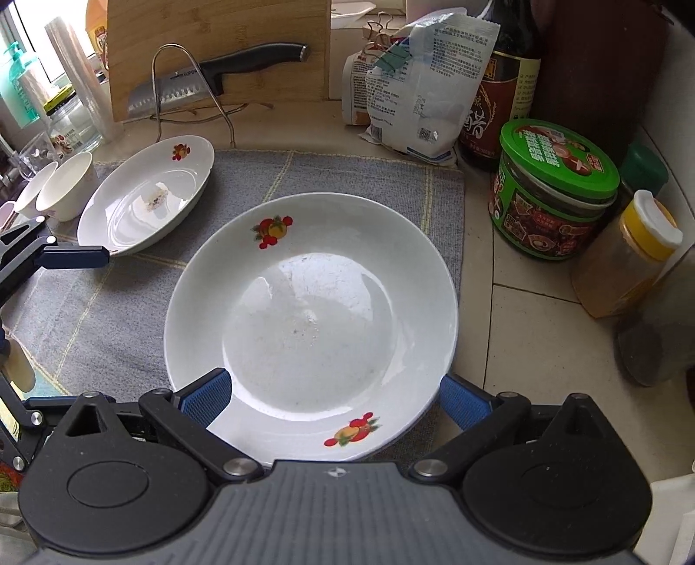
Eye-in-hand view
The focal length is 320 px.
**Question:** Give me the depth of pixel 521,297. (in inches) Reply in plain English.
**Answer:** Relative to the camera, pixel 521,297 sits at a depth of 8.3 inches.

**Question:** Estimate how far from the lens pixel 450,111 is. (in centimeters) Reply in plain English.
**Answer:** In this image, the depth of pixel 450,111 is roughly 23.3 centimeters.

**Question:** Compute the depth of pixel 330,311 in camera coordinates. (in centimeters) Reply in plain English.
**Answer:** Relative to the camera, pixel 330,311 sits at a depth of 21.4 centimeters.

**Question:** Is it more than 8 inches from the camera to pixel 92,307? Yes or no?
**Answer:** Yes.

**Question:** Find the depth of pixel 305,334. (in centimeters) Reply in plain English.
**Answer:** Looking through the camera, pixel 305,334 is about 20.8 centimeters away.

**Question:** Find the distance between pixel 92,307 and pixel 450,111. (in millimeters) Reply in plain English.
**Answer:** The straight-line distance between pixel 92,307 and pixel 450,111 is 376 millimeters.

